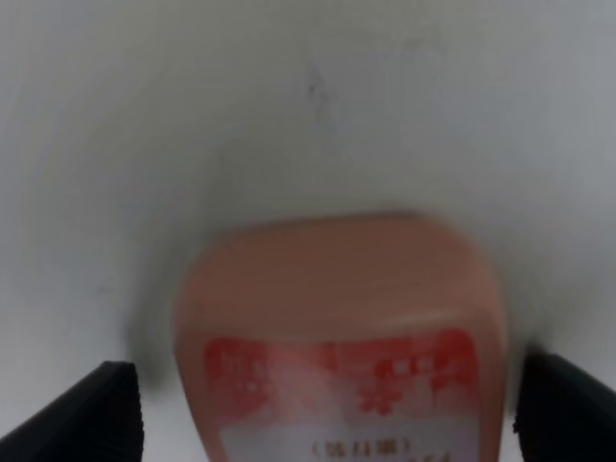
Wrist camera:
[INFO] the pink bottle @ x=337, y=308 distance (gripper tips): 0.032m
